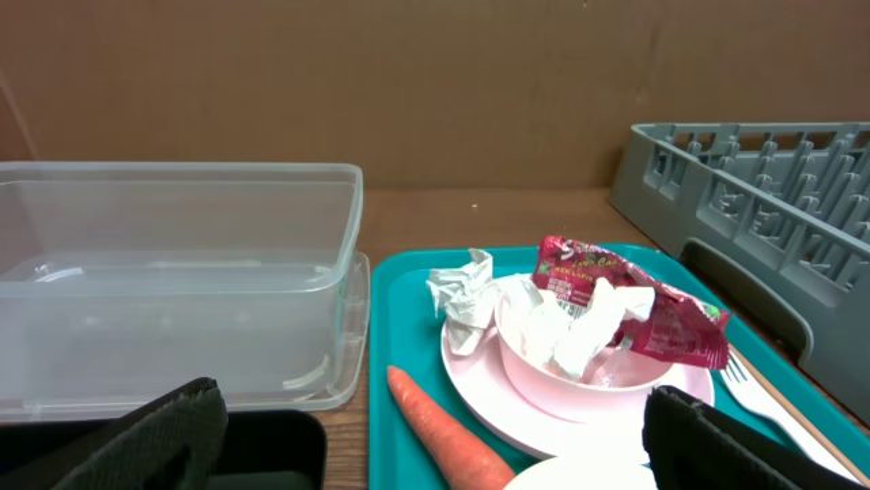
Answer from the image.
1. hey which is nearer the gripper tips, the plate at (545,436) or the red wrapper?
plate
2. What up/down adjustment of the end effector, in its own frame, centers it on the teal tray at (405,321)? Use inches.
5.8 down
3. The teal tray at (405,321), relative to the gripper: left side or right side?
left
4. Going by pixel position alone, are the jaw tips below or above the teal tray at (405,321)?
below
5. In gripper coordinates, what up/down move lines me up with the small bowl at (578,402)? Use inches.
4.7 down
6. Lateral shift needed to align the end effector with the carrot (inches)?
0.8 right
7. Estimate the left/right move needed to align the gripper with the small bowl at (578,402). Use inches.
3.2 right
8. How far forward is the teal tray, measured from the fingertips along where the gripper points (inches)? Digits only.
9.1
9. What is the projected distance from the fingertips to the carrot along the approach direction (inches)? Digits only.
3.4
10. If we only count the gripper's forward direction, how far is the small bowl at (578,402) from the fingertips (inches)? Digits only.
4.6
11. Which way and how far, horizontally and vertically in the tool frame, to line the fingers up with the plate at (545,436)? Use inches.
2.5 right, 5.4 down
